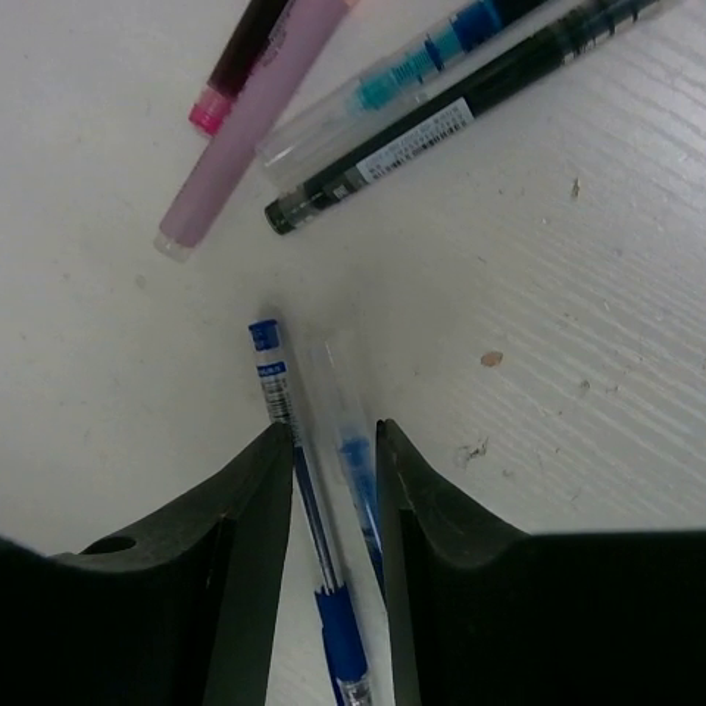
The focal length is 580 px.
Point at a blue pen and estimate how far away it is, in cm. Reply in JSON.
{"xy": [346, 661], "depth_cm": 17.5}
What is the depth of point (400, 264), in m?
0.15
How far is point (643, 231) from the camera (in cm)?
13.6
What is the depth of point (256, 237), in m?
0.16
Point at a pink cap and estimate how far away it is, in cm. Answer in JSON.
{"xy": [209, 113], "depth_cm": 15.3}
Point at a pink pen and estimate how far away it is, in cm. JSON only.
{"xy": [311, 21], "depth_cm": 14.1}
